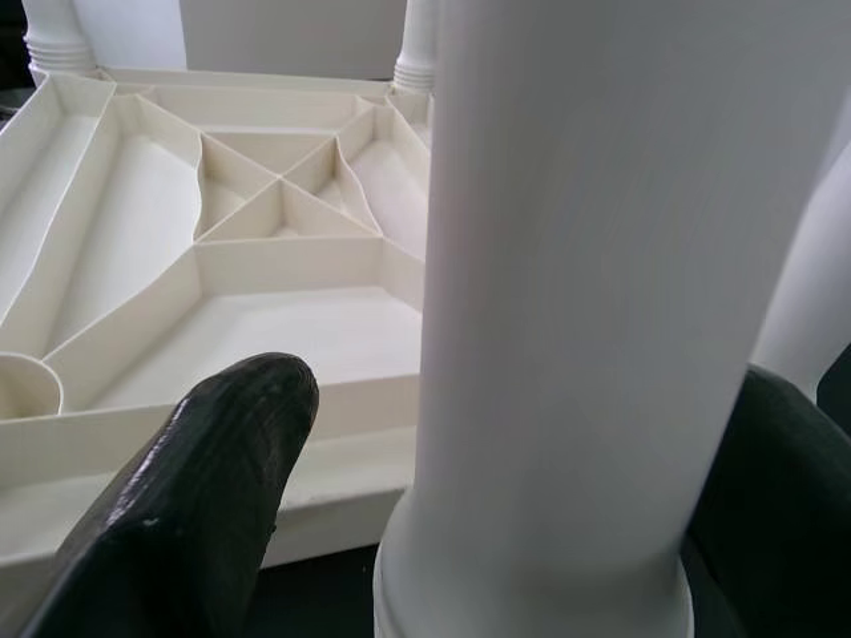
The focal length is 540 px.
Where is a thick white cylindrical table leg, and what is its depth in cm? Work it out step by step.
Location: (539, 391)
Endpoints: (425, 297), (755, 335)
Span in pixels = sqrt((755 - 425)**2 + (335 - 297)**2) = 332 px
Physical span ~ 3.8 cm
Depth = focal length * physical span / span in pixels = 540 * 3.8 / 332 = 6.2 cm
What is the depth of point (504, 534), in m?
0.068
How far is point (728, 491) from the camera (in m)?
0.071
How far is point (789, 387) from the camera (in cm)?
7.1
